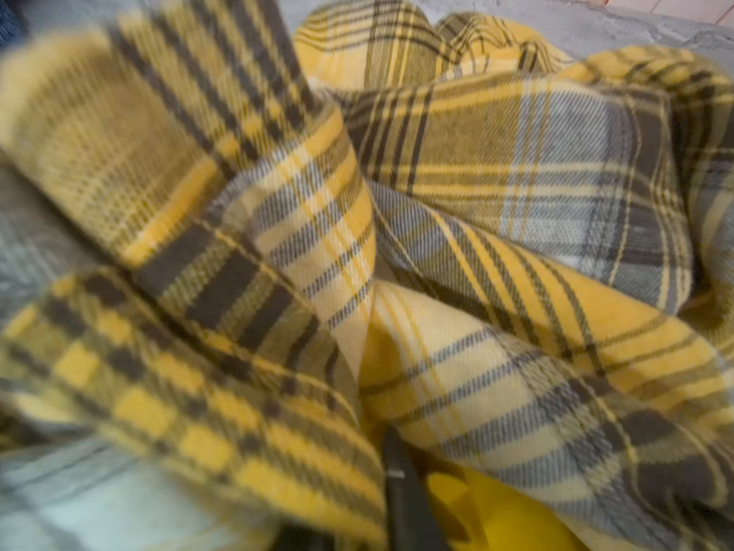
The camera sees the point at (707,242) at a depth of 12 centimetres.
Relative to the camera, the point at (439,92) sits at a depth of 13 centimetres.
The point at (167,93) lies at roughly 6 centimetres from the camera.
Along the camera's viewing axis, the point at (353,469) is 6 centimetres out.
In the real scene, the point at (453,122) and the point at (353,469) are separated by 12 centimetres, point to point.
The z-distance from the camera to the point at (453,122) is 12 centimetres.
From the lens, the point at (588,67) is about 15 centimetres away.
